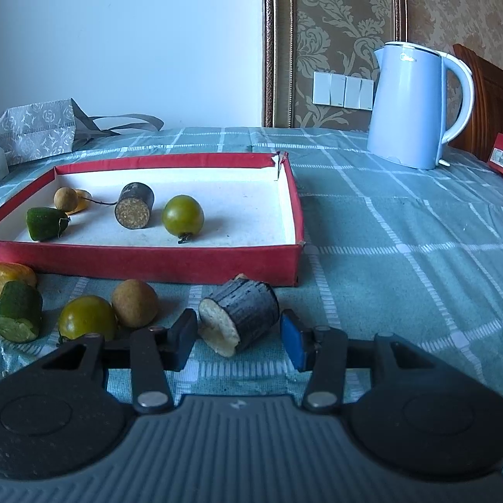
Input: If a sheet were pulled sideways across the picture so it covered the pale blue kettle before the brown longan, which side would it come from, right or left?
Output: right
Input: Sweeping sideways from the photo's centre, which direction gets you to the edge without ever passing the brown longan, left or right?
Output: right
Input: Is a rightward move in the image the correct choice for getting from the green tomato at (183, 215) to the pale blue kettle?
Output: yes
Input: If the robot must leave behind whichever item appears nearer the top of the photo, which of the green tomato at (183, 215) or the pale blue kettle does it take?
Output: the green tomato
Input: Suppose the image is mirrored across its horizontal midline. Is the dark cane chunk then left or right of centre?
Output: left
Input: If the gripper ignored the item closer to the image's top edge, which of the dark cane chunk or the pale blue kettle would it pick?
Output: the dark cane chunk
